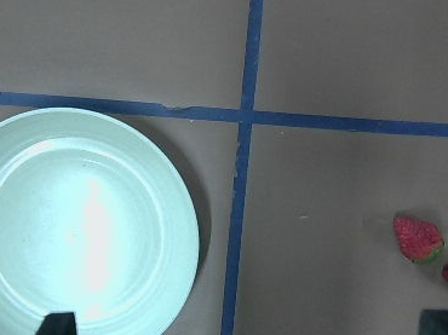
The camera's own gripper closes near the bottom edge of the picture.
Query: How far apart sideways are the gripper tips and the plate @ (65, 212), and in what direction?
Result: left by 12.4 cm
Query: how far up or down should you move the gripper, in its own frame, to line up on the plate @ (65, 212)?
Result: down by 3.7 cm
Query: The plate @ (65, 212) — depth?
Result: about 43.3 cm
